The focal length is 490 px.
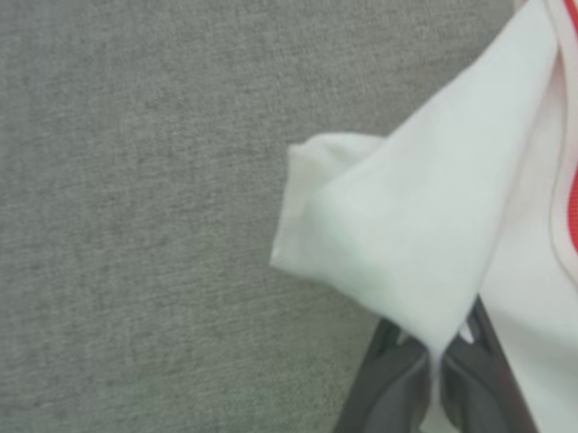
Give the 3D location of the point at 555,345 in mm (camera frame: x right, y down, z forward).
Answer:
(59, 29, 98)

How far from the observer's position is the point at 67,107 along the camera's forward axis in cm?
15.3

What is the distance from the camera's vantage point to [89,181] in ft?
0.473

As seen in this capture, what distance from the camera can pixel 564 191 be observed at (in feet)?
0.351

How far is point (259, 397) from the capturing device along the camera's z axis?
0.383ft

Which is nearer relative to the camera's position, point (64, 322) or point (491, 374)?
point (491, 374)

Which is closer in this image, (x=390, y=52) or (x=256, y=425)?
(x=256, y=425)

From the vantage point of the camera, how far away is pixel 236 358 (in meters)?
0.121

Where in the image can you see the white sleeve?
(416, 234)

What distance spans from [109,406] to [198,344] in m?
0.024

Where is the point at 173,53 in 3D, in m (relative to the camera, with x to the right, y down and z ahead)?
(-0.031, -0.046, 0.152)

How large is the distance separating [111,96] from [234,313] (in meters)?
0.071

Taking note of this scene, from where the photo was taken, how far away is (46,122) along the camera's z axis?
0.502 feet

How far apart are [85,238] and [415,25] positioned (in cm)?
10.6

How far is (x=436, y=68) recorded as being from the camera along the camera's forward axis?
0.133m

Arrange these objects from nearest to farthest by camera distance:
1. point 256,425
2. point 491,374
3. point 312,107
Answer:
point 491,374
point 256,425
point 312,107

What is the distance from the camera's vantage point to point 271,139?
0.137m

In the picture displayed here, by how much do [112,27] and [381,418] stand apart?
0.461 ft
